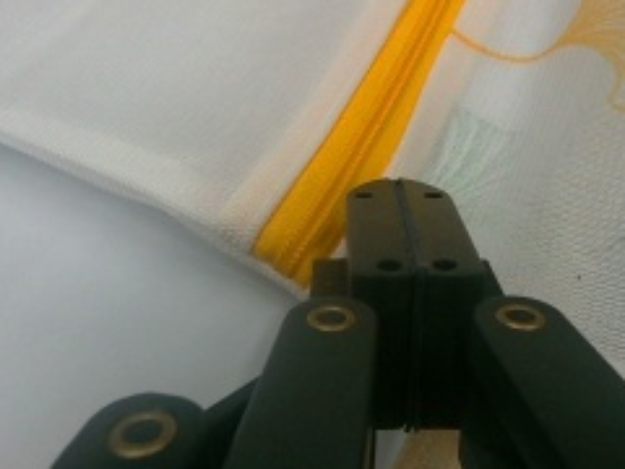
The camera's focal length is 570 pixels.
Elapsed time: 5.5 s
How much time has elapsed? The elapsed time is 5.5 s.
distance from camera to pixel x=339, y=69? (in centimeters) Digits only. 12.7
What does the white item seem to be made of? It seems to be made of woven or mesh fabric.
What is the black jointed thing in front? It is a gripper with its jaws closed together.
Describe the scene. A black gripper with brass-colored rings at its joints reaches over white fabric. The fabric has a yellow-orange strip running to its edge and a faint printed pattern on the right. A plain pale surface lies at the lower left.
